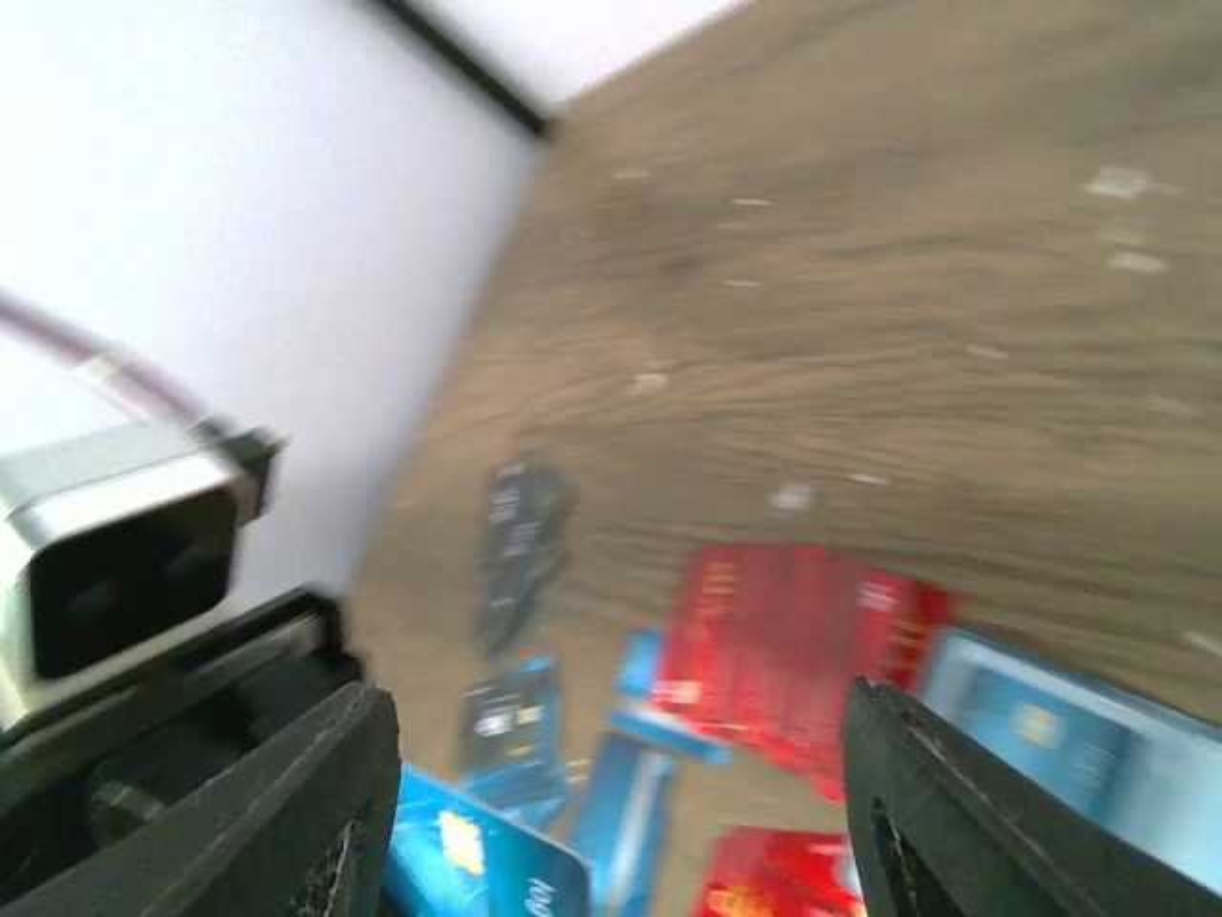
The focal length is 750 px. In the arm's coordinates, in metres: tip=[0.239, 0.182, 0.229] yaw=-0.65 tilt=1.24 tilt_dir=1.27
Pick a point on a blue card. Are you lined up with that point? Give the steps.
Blue card: pixel (461, 860)
Where the gripper would land if lowered straight down: (1145, 901)
Error right in the picture ≈ -0.053 m
Error up in the picture ≈ -0.008 m, after correcting for the viewing angle (in raw pixels, the point is above the landing spot)
Picture right, in the arm's axes = (cos(yaw), sin(yaw)) = (cos(-0.65), sin(-0.65)) = (0.796, -0.605)
Picture up, in the arm's axes = (-sin(yaw), cos(yaw)) = (0.605, 0.796)
Move = error right × picture right + error up × picture up = -0.053 × (0.796, -0.605) + (-0.008) × (0.605, 0.796) = (-0.047, 0.026) m
Target = tip + move = (0.239, 0.182) + (-0.047, 0.026) = (0.192, 0.208) m
Length of the move = √((-0.047)² + 0.026²) = 0.054 m
Lined up (within 0.02 m)? 0.054 ≥ 0.02, so no
